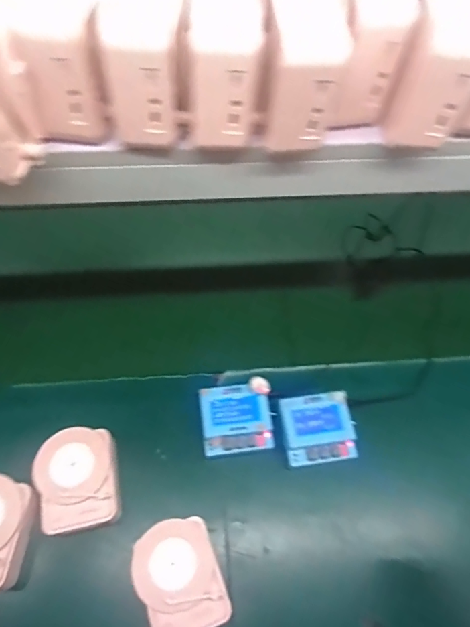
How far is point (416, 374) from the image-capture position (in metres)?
0.742

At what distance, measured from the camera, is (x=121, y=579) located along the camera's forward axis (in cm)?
61.0

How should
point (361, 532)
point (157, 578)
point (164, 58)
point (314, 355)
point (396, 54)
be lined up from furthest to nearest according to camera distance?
point (314, 355)
point (361, 532)
point (157, 578)
point (396, 54)
point (164, 58)

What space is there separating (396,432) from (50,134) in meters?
0.616

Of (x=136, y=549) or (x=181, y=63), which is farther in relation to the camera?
(x=136, y=549)

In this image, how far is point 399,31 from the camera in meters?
0.312

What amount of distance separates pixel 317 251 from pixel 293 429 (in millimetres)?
470

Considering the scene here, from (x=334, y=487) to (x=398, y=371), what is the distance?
22.1 centimetres

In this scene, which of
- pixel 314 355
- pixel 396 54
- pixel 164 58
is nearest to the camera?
pixel 164 58

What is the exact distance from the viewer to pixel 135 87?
12.12 inches

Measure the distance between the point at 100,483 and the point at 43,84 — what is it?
19.52 inches

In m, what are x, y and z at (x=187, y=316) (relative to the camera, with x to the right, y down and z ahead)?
(-0.103, 0.007, 0.967)

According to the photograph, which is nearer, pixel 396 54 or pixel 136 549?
pixel 396 54

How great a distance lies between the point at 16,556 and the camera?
0.581 meters

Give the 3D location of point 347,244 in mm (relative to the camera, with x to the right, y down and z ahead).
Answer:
(202, -123, 799)

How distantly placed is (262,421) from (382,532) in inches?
9.11

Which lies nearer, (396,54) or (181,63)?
(181,63)

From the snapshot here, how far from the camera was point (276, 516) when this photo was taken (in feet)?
2.110

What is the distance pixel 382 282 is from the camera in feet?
2.848

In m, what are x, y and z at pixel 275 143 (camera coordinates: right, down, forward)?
(0.032, -0.135, 0.354)

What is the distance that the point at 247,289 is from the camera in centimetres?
95.1

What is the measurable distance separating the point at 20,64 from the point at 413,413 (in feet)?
2.224

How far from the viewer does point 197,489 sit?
2.114ft
